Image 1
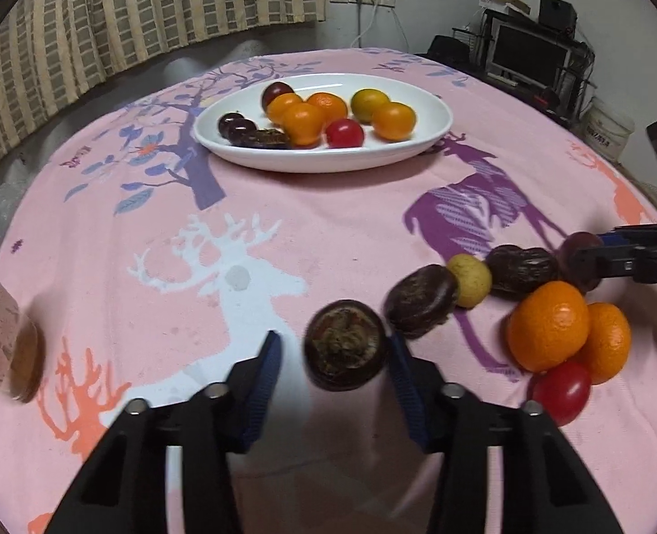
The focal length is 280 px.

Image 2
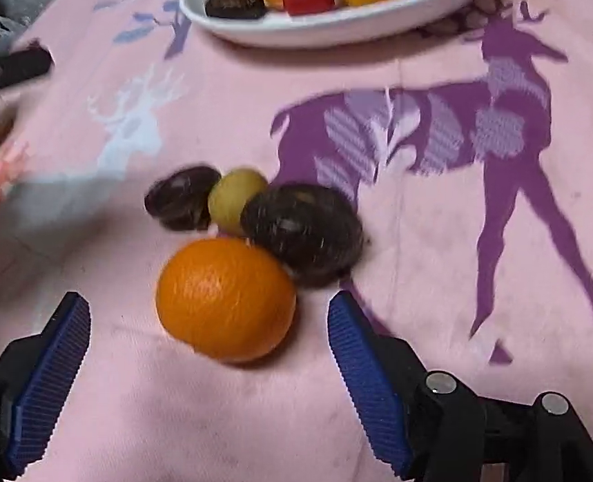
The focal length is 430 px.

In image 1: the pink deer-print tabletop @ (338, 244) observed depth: 16.1 centimeters.
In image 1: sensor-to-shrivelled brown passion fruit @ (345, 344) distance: 10.6 centimeters.
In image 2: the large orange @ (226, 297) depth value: 12.0 centimeters.
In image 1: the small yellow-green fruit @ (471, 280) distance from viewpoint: 12.2 centimeters.
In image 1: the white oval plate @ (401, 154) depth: 17.8 centimeters.
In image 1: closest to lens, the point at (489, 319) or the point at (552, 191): The point at (489, 319).
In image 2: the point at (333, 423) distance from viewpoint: 12.8 centimeters.
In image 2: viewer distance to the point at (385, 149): 18.0 centimeters.
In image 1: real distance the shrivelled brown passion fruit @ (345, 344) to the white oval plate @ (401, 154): 13.8 centimeters.
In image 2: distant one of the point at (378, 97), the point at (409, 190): The point at (378, 97).
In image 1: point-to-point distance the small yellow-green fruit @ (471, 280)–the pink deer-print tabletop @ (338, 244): 7.7 centimeters.
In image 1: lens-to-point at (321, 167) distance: 17.8 centimeters.
